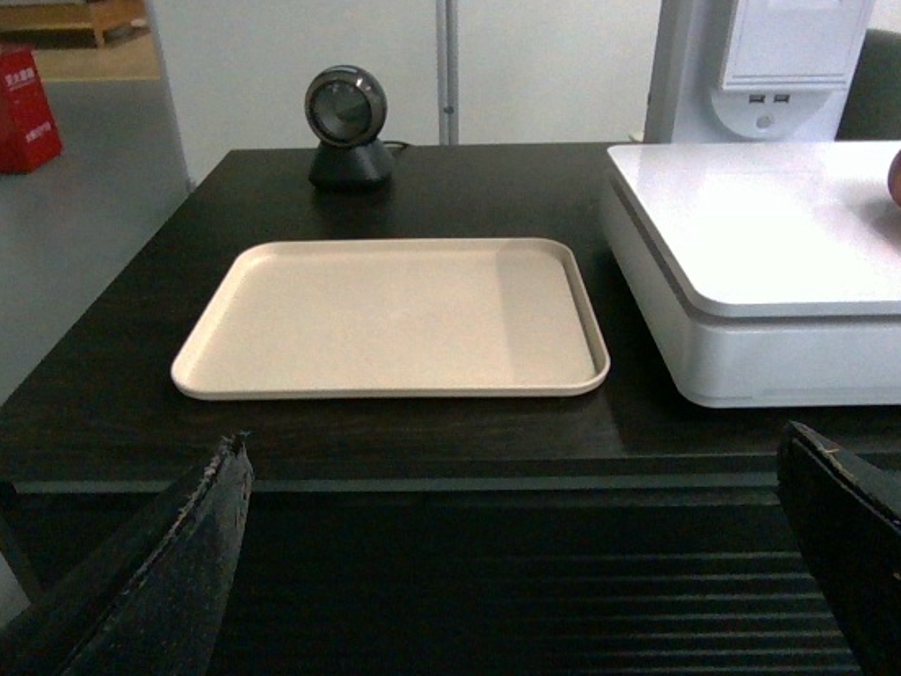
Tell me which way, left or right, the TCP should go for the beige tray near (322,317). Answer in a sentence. With respect to the fingers, the beige tray near (322,317) is located on the left.
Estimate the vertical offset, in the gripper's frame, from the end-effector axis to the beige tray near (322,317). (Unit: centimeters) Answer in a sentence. The TCP, moving up or down in the gripper's own frame to center on the beige tray near (322,317), needs to go 21.1 centimeters down.
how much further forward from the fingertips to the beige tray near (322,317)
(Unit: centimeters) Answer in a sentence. Along the gripper's pointing direction, the beige tray near (322,317) lies ahead of the fingertips by 37.0 centimeters.
